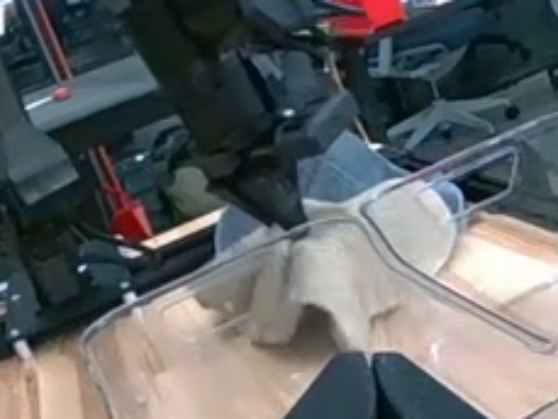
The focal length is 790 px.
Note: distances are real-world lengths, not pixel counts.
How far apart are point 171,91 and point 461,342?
0.248m

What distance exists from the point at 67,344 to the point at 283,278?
285mm

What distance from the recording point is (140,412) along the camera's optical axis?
55.3 centimetres

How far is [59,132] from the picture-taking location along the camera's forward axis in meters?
1.131

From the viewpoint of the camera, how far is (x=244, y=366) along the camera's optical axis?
1.854 feet

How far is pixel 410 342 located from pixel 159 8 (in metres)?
0.268

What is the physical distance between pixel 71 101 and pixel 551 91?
2800mm

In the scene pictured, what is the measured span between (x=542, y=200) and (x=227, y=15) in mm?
310

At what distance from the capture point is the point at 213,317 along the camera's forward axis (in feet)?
2.185

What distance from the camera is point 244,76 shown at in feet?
1.698

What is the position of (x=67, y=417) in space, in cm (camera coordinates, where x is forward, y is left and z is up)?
(58.6, 15.8, -15.6)

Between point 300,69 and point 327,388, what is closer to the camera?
point 327,388

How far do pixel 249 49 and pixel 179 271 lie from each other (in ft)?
1.130

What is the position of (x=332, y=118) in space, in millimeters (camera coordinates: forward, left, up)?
(507, -35, 58)

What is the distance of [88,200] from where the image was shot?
0.783m

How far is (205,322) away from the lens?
665 millimetres

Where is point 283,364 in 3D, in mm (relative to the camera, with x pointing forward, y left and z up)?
(550, -4, -109)

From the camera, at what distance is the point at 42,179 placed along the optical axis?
709 mm

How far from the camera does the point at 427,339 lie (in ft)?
1.699
